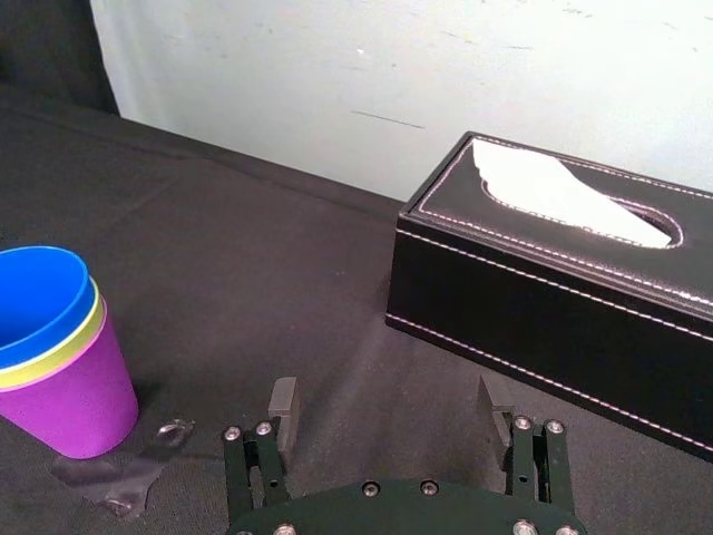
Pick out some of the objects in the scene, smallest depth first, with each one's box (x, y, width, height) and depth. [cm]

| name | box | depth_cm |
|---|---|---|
| yellow plastic cup | [0, 280, 105, 109] | 17.3 |
| purple plastic cup | [0, 302, 138, 157] | 20.4 |
| blue plastic cup | [0, 246, 95, 122] | 21.3 |
| black leather tissue box | [387, 133, 326, 327] | 22.2 |
| clear tape piece | [51, 419, 144, 100] | 22.3 |
| white tissue | [472, 139, 199, 108] | 25.3 |

